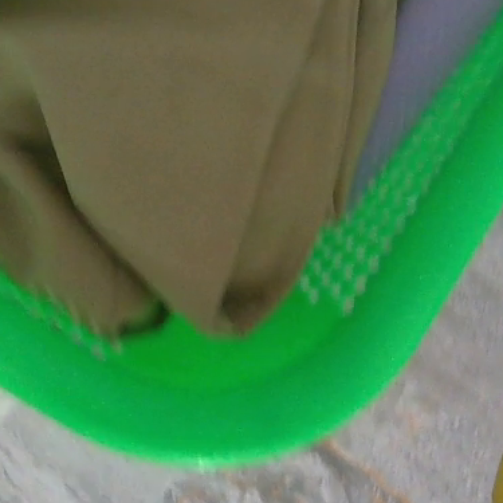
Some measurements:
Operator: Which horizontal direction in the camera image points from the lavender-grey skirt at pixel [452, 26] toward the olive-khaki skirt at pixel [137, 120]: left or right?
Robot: left
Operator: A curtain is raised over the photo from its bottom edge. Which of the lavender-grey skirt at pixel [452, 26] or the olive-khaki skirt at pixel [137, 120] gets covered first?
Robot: the olive-khaki skirt
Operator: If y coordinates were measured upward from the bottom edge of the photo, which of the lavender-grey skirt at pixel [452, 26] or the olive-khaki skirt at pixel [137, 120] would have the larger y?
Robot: the lavender-grey skirt
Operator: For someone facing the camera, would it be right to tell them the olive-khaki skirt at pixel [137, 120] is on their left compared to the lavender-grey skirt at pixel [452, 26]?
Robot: no
